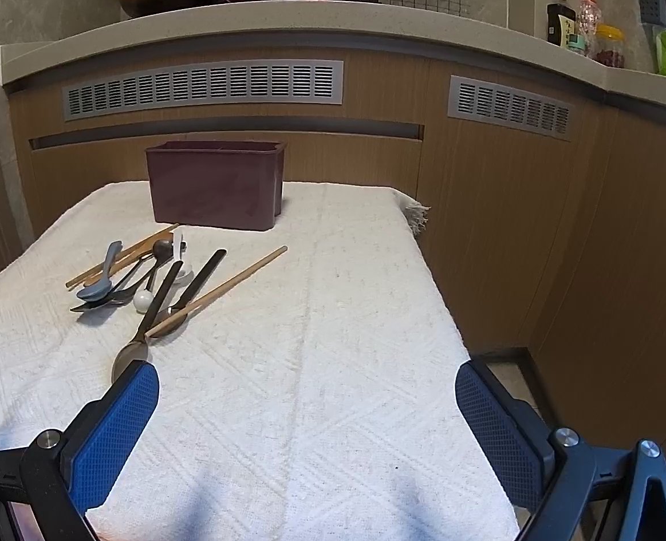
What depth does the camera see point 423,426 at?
21.8 cm
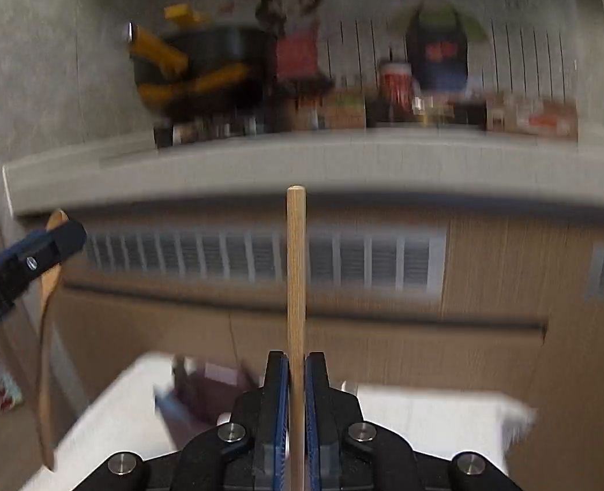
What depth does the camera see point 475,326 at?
40.4 cm
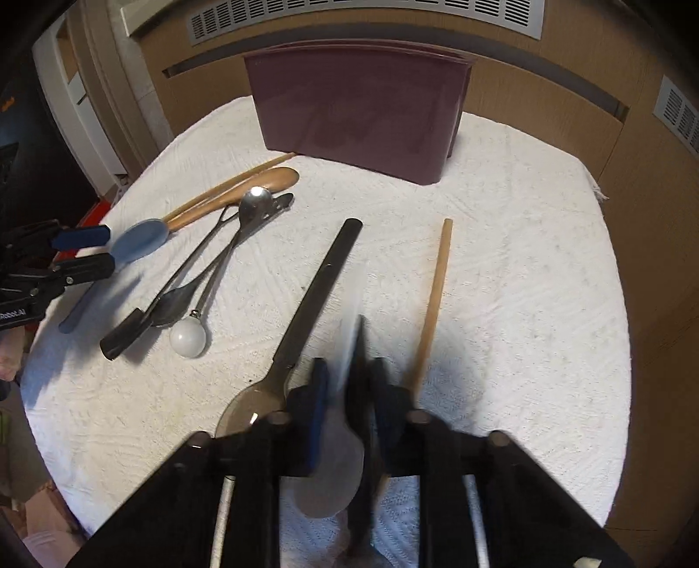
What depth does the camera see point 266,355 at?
13.4 cm
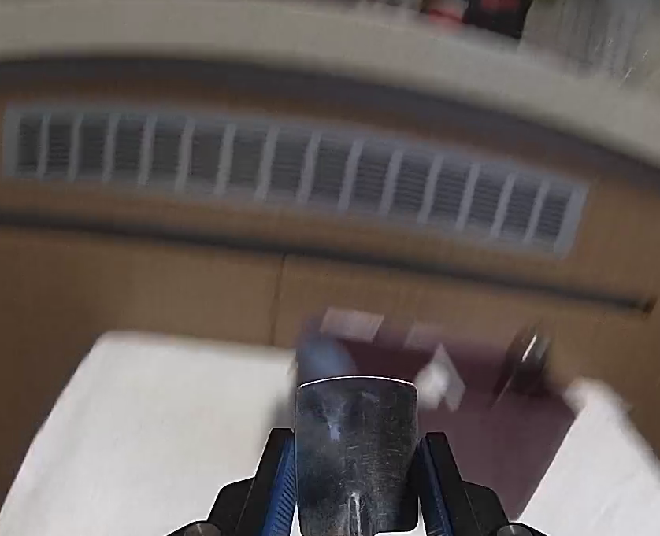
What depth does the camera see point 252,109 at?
40.8 cm
